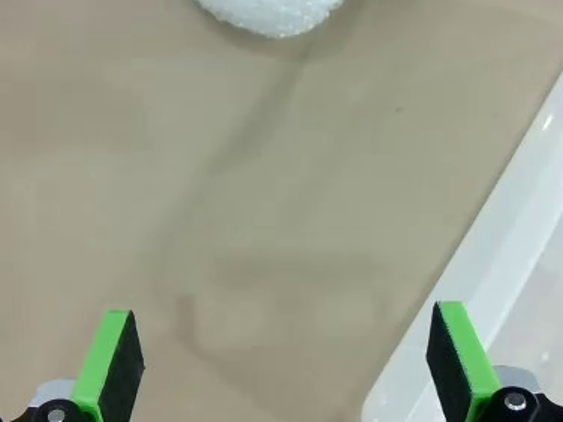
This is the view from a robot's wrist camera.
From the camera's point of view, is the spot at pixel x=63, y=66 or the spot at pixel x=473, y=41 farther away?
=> the spot at pixel x=473, y=41
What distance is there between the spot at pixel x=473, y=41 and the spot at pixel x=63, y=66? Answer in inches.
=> roughly 9.0 in
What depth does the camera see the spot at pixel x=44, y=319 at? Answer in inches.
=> roughly 9.7 in
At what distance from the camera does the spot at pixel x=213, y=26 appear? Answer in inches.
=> roughly 10.6 in
